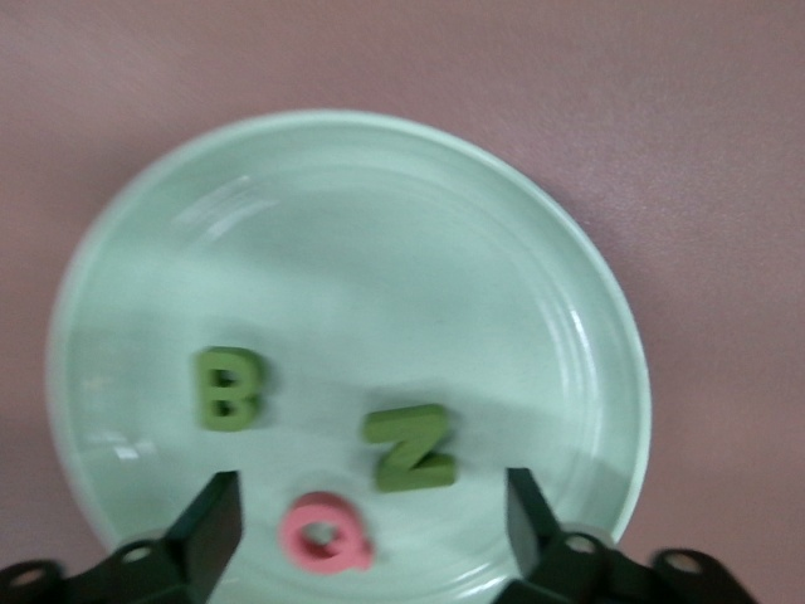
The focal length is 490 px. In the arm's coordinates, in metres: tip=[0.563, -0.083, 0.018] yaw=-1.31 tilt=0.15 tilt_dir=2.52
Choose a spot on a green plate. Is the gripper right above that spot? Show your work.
Green plate: pixel (395, 269)
Going straight down, the gripper lands at: (378, 463)
Gap right in the picture ≈ 0.006 m
Gap up in the picture ≈ 0.069 m
Picture right, in the arm's axes = (cos(yaw), sin(yaw)) = (cos(-1.31), sin(-1.31)) = (0.258, -0.966)
Picture up, in the arm's axes = (-sin(yaw), cos(yaw)) = (0.966, 0.258)
Move = gap right × picture right + gap up × picture up = 0.006 × (0.258, -0.966) + 0.069 × (0.966, 0.258) = (0.068, 0.012) m
Goal = tip + move = (0.563, -0.083) + (0.068, 0.012) = (0.631, -0.071) m
Distance to move = √(0.068² + 0.012²) = 0.069 m
Lined up (within 0.02 m)? 0.069 ≥ 0.02, so no
